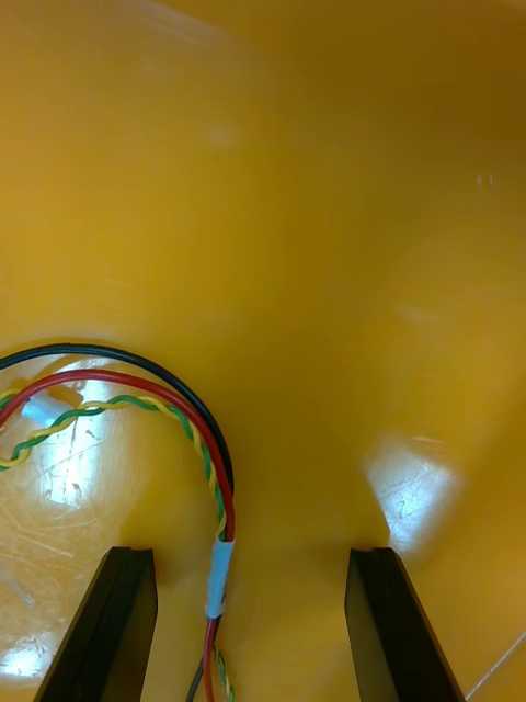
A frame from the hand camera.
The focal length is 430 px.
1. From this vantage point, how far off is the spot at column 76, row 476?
Close to 9.4 cm.
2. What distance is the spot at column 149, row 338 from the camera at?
Its depth is about 8.3 cm.
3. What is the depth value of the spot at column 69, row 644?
The camera is 7.5 cm from the spot at column 69, row 644.
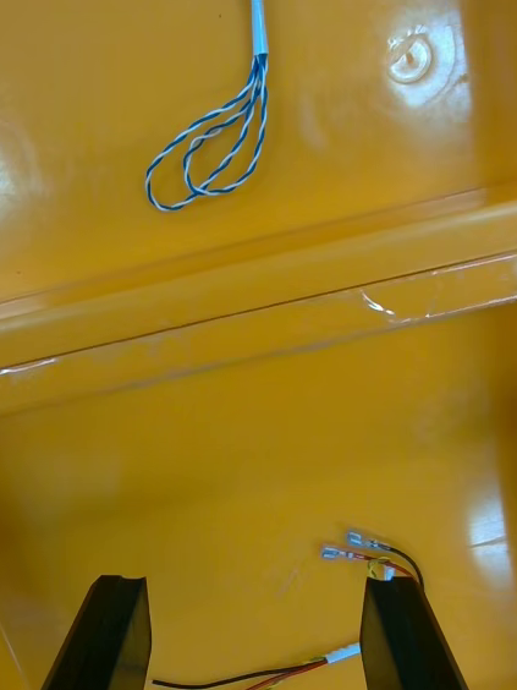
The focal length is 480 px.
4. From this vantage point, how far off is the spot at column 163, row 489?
Close to 24.0 cm.
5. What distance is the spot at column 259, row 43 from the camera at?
Its depth is about 18.8 cm.
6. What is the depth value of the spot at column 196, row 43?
The camera is 19.4 cm from the spot at column 196, row 43.
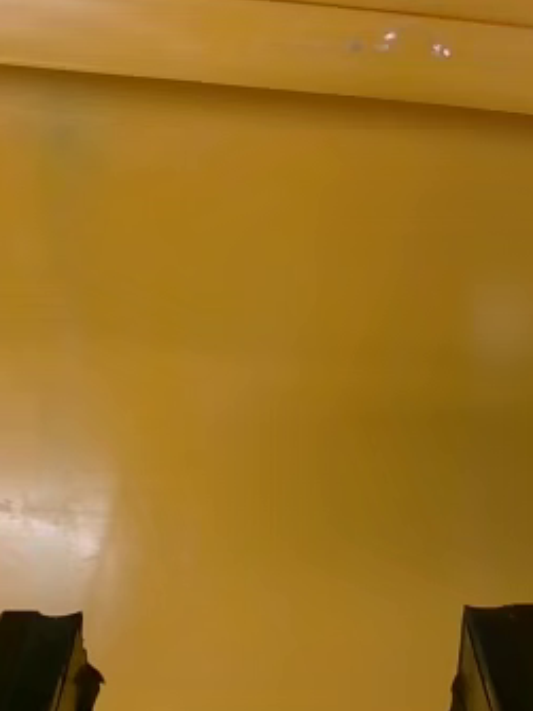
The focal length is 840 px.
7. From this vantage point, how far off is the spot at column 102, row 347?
Close to 23.5 cm.
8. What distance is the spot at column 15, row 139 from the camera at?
Its depth is about 20.9 cm.
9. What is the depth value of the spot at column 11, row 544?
The camera is 26.3 cm from the spot at column 11, row 544.
